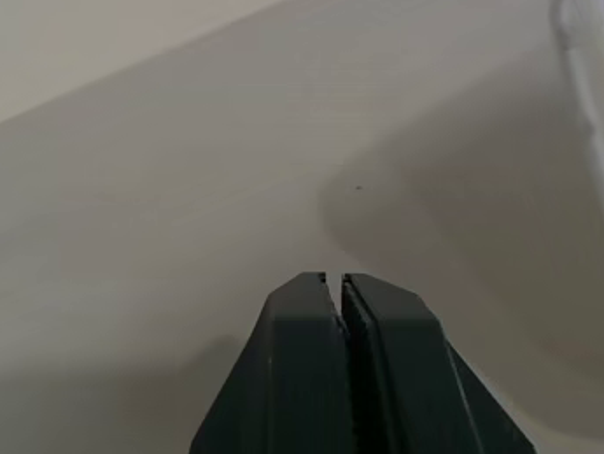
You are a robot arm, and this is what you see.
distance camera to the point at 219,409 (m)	0.07
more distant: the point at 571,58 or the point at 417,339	point at 571,58
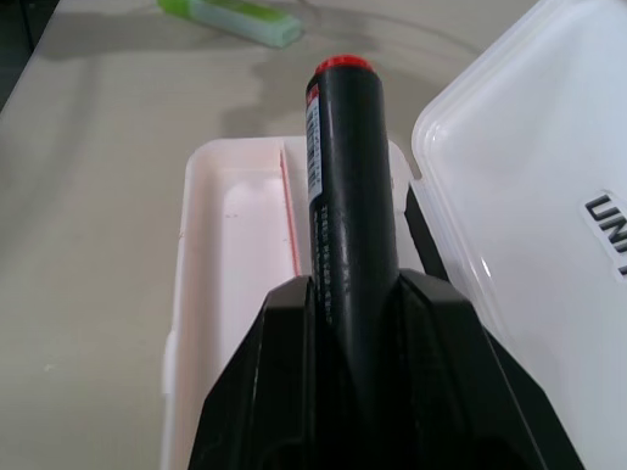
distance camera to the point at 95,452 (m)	0.14
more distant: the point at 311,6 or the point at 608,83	point at 311,6
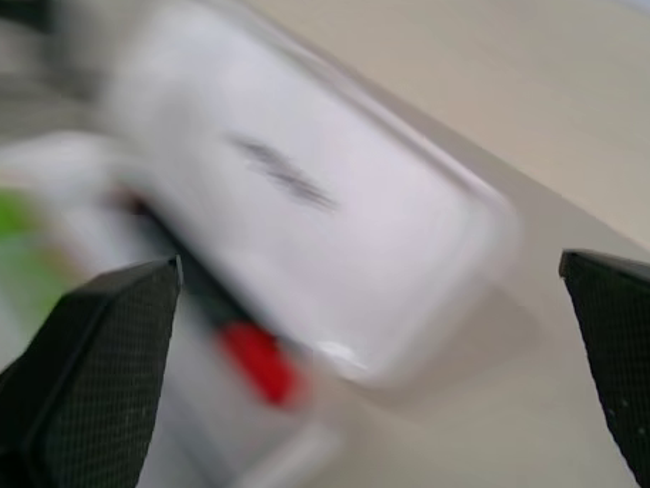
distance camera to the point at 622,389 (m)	0.08
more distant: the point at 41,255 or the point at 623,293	point at 41,255
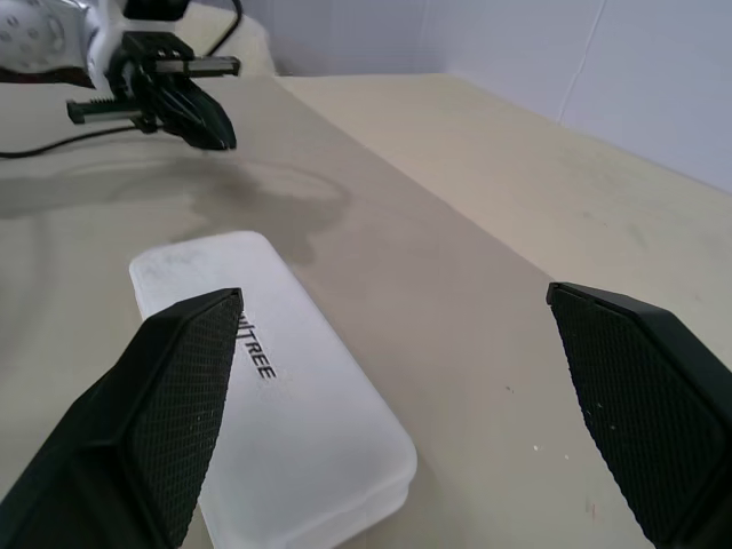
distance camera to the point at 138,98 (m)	0.34
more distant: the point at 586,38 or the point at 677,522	point at 586,38
